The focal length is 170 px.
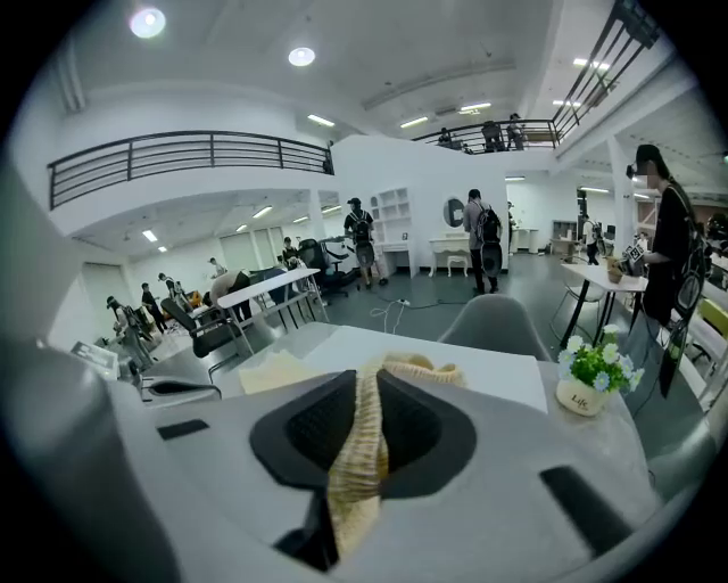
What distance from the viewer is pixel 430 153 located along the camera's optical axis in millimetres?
2787

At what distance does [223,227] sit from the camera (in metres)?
4.205

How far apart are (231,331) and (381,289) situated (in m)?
2.373

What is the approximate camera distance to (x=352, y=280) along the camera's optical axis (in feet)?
12.576

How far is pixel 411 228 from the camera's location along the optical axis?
137.93 inches

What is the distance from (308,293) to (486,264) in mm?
2475

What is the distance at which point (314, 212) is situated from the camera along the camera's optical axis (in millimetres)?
3868

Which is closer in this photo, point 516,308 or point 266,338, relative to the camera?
point 516,308

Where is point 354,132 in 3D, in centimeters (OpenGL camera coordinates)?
(-48.5, 577.4, -519.2)

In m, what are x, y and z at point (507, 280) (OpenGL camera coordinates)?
(2.522, 0.089, -2.570)

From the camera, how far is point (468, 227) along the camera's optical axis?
7.315ft

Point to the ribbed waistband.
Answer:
[358, 438]

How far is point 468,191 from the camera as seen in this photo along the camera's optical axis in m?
2.738

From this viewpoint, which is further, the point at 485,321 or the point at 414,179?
the point at 414,179

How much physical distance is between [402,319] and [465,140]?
499.8 centimetres

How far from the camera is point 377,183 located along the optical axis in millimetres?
3598

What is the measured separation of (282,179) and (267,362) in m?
3.912

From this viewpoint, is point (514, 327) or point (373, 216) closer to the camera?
point (514, 327)
